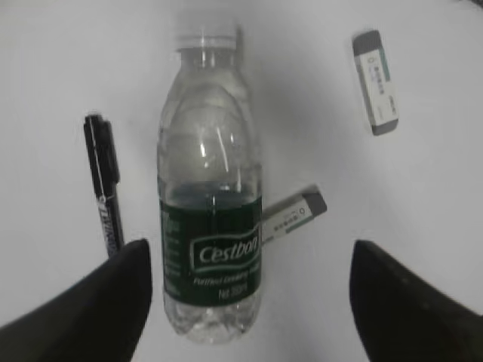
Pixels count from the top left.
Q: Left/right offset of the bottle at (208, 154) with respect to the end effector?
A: 1.9cm left
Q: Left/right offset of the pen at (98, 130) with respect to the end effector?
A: 8.8cm left
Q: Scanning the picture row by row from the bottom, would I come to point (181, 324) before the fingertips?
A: Yes
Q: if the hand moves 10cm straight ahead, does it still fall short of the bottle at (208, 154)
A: No
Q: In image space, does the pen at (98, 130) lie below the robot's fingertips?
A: No
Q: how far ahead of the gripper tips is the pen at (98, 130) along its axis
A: 11.1cm
